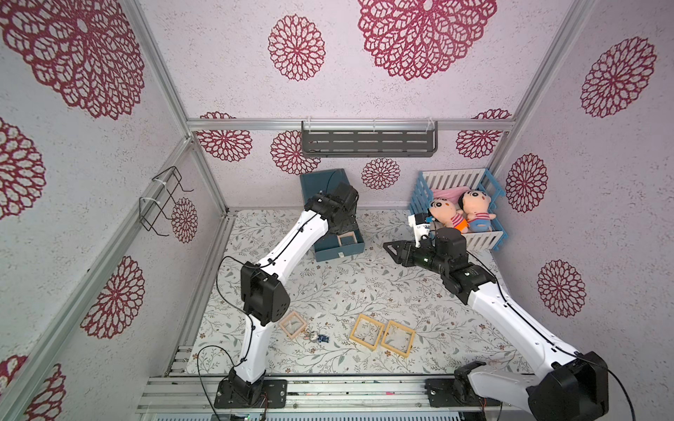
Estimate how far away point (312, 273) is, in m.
1.018
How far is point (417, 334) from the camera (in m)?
0.868
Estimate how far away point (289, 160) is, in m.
1.088
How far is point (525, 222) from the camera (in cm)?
94.1
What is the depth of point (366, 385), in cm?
78.1
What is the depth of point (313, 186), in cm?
100.4
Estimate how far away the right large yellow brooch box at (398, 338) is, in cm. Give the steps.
Physical size ≈ 8.7 cm
Edges: (392, 350), (403, 325)
Size in the image = √((403 − 392)² + (350 − 325)²) = 27 px
Focal length ≈ 260 px
Distance = focal length × physical size / size in the image = 260 × 8.7 / 27 = 83.8 cm
